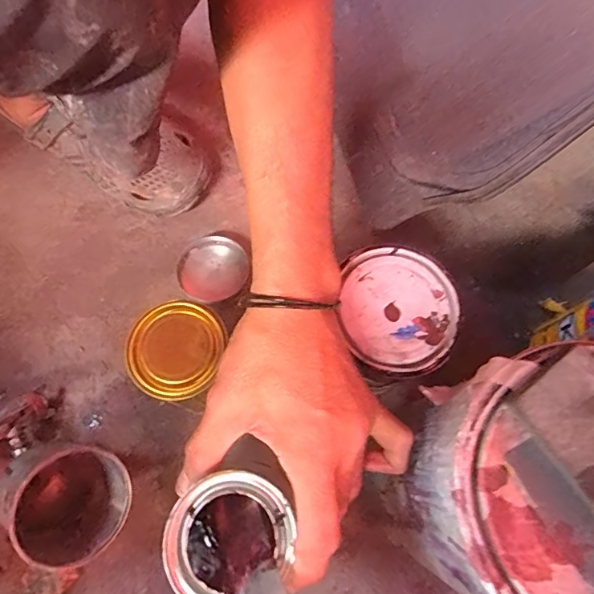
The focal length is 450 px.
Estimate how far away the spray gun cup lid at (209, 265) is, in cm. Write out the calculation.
Opposite edges: (176, 269), (251, 269)
Physical span ≈ 7.8 cm
Apparent span = 251 − 176 = 75 px
Depth = focal length × physical span ÷ apparent span = 450 × 7.8 ÷ 75 = 46.8 cm
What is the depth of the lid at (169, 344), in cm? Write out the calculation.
Opposite edges: (125, 345), (226, 345)
Physical span ≈ 7.1 cm
Apparent span = 226 − 125 = 101 px
Depth = focal length × physical span ÷ apparent span = 450 × 7.1 ÷ 101 = 31.6 cm
